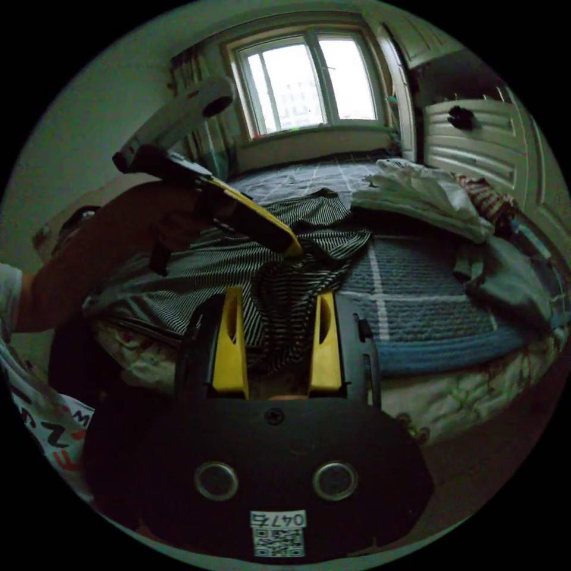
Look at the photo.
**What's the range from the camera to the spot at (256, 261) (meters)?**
Roughly 0.45 m.

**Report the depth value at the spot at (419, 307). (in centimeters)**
It's roughly 26 cm from the lens.

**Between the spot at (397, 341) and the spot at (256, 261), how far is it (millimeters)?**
About 381 mm.

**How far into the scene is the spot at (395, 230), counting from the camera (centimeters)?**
About 44 cm.

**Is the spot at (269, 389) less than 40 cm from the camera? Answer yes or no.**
yes

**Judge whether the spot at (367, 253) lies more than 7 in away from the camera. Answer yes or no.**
yes

